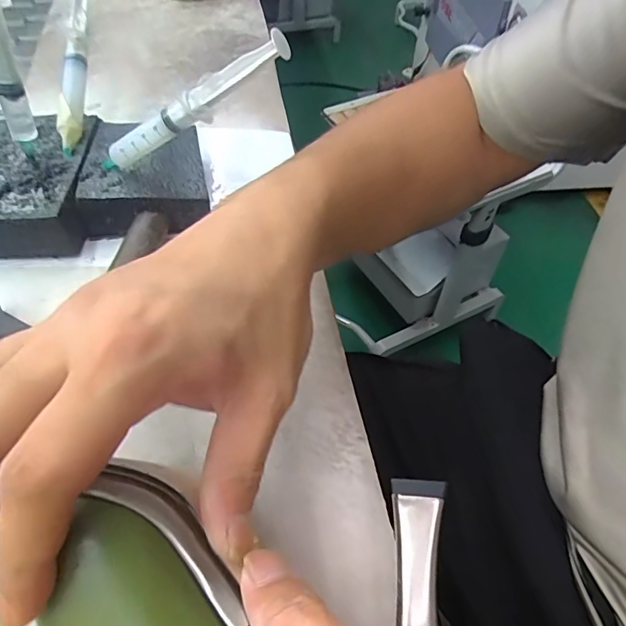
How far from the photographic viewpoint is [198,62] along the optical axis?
533mm

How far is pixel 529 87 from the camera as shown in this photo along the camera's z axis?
0.287 metres

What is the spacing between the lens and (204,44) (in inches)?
22.13

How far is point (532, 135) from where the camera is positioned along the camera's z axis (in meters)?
0.306

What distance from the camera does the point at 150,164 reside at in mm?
353

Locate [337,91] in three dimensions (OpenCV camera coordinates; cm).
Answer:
(10.5, -95.7, 212.7)

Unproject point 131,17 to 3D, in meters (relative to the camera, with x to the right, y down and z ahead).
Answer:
(-0.215, -0.350, 0.591)

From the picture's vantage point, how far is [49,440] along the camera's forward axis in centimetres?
13.3

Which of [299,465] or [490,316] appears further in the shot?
[490,316]

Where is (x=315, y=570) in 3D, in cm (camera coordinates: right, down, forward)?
(0.1, 12.1, 21.7)

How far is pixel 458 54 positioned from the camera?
1101 mm

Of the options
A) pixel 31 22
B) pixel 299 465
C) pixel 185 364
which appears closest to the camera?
pixel 185 364

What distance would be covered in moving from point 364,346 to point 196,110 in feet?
2.707

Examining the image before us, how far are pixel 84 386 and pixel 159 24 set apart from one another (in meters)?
0.591

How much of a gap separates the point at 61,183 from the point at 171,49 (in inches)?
11.42

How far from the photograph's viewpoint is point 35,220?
312mm

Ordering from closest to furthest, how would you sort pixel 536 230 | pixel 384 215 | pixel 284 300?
1. pixel 284 300
2. pixel 384 215
3. pixel 536 230

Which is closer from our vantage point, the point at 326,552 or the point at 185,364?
the point at 185,364

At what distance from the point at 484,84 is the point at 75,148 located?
0.947ft

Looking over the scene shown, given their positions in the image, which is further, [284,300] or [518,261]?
[518,261]

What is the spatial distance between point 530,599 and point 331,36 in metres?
2.607

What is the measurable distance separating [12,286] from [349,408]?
0.238 metres

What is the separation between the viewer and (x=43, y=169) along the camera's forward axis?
0.347m
